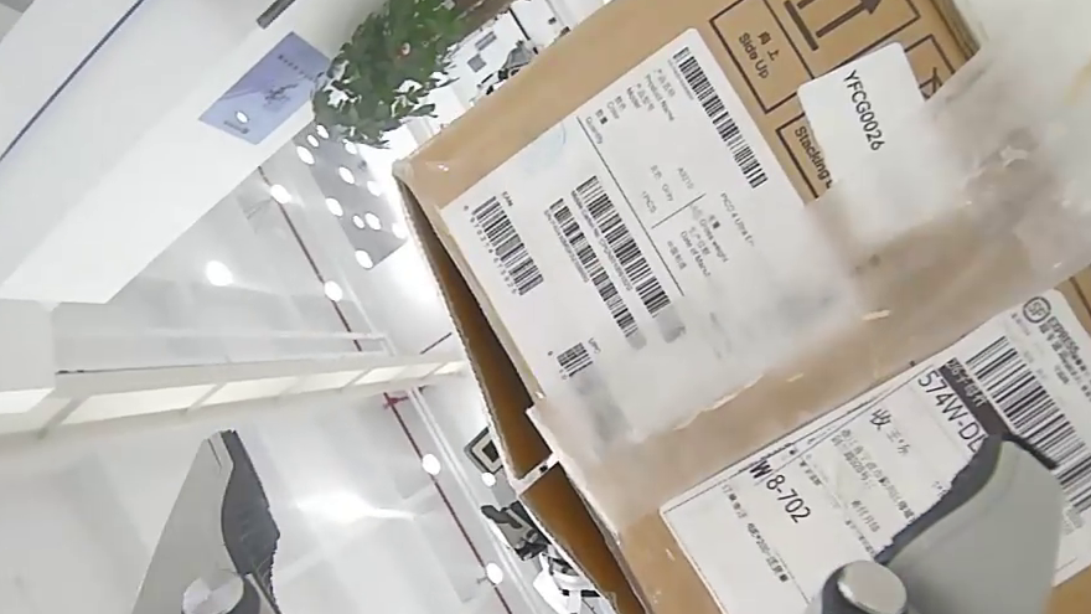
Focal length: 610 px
> What's the grasp width for the white shipping label located at 656,206?
9.8 centimeters
